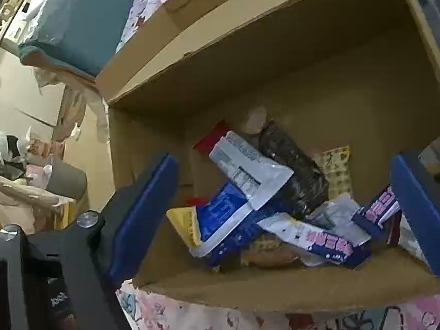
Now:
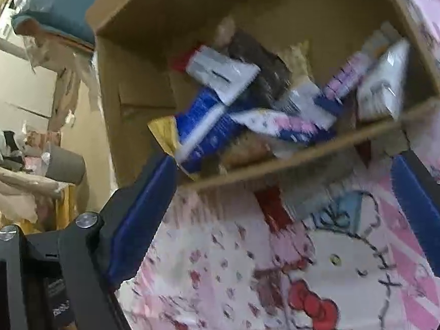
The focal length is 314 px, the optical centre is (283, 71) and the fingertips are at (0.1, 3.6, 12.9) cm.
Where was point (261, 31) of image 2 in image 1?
[296, 125]
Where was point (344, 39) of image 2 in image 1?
[390, 149]
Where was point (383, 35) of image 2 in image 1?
[434, 152]
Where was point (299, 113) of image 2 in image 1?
[335, 228]
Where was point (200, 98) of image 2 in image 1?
[225, 192]
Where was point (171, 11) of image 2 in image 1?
[193, 87]
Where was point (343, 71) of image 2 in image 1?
[387, 193]
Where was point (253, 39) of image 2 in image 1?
[287, 135]
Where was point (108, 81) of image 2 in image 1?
[121, 157]
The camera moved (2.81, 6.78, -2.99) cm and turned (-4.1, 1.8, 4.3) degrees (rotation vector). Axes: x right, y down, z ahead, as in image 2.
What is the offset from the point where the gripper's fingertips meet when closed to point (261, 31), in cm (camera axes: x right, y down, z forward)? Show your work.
Same point in image 1: (296, 125)
Lens distortion: small
Corrected for the turn = (296, 125) rotated by (4.1, -1.8, -4.3) degrees = (289, 101)
Disparity in y = 101 - 31 = 70 px
Pixels from centre = 101 - 71 = 30 px
Depth = (focal length · move down - pixels from centre · move ahead) / disparity = (314 · 6.78 - 30 · (-2.99)) / 70 = (2128.92 - (-89.7)) / 70 = 2218.62 / 70 = 31.7 cm
Right of the camera = (x - centre x) · depth / focal length = (261 - 283) · 31.7 / 314 = -2.2 cm
Down from the camera = (y - centre y) · depth / focal length = (31 - 71) · 31.7 / 314 = -4.0 cm
Offset = (right, down, depth) - fingertips = (-2.2, -4.0, 31.7) - (0.1, 3.6, 12.9) = (-2.3, -7.6, 18.8) cm
Between the fingers? no
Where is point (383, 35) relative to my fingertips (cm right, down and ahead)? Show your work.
Same point in image 1: (434, 152)
Lens distortion: too large to triangulate
Estimated depth ≈ 24.7 cm
Right of the camera ≈ 8.2 cm
Down from the camera ≈ -3.0 cm
Offset = (right, down, depth) - fingertips = (8.2, -3.0, 24.7) - (0.1, 3.6, 12.9) = (8.1, -6.6, 11.8) cm
Between the fingers? no
